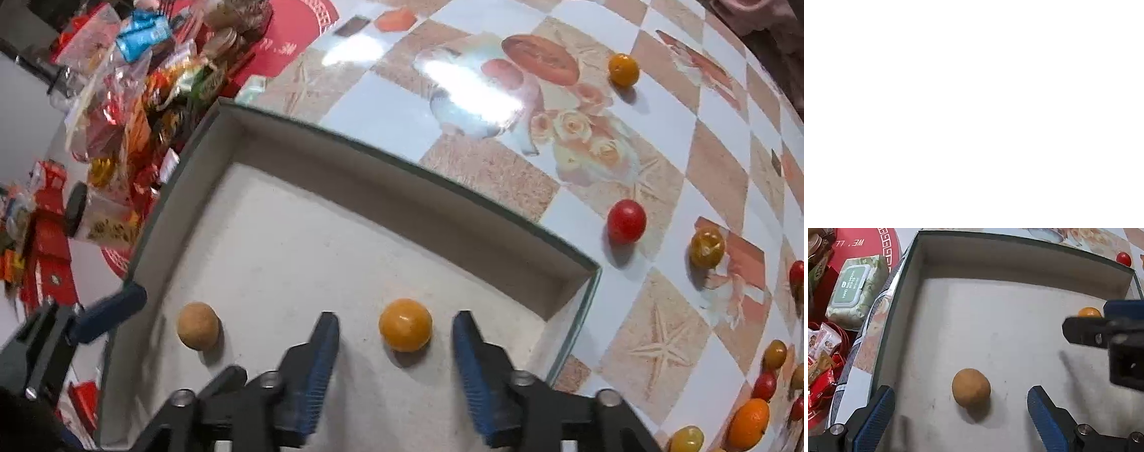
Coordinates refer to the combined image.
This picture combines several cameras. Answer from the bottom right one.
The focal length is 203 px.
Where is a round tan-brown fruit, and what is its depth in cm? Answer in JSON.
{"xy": [971, 389], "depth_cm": 11.5}
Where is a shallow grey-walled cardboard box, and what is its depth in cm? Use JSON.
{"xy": [1024, 264], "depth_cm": 16.5}
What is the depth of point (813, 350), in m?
0.306
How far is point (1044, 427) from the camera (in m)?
0.083
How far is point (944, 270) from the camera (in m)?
0.173
